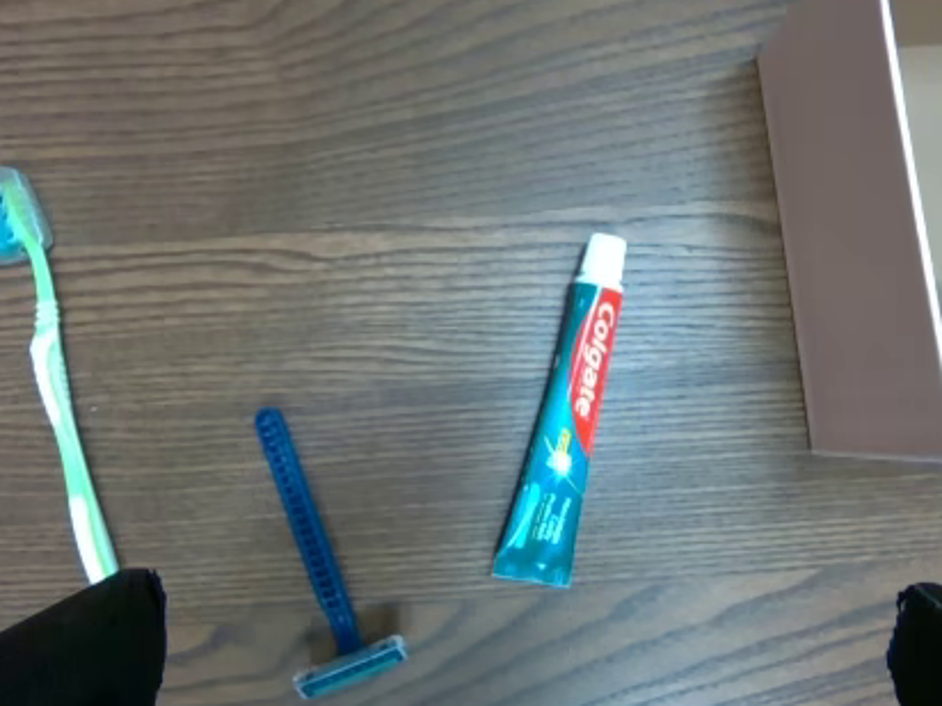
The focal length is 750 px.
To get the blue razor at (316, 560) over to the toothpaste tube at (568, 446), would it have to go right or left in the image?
right
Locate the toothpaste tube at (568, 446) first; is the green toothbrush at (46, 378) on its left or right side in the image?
left
